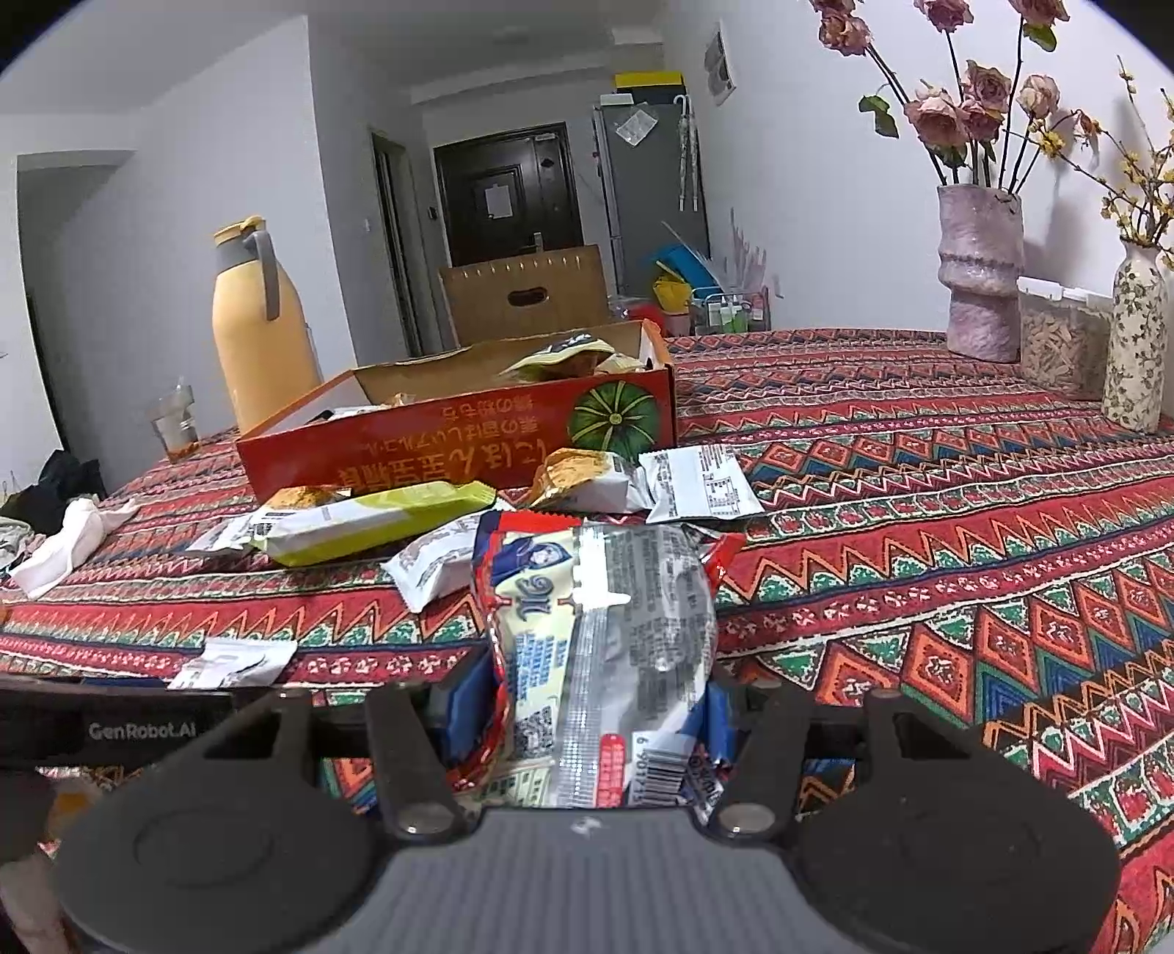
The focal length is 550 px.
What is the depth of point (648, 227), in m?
2.742
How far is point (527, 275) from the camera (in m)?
1.215
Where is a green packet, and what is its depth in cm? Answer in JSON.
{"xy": [344, 528], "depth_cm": 28.8}
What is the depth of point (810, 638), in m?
0.200
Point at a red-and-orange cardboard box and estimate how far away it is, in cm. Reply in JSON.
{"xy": [467, 425], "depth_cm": 34.2}
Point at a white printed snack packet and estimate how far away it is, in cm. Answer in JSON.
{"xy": [703, 481], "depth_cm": 30.2}
